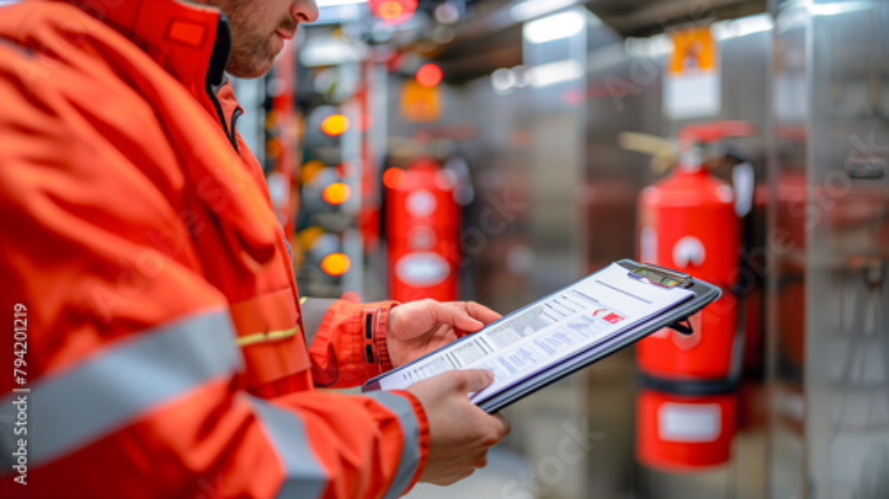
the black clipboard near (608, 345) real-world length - 296 mm
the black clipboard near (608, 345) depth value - 712 mm
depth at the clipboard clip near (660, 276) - 804 mm
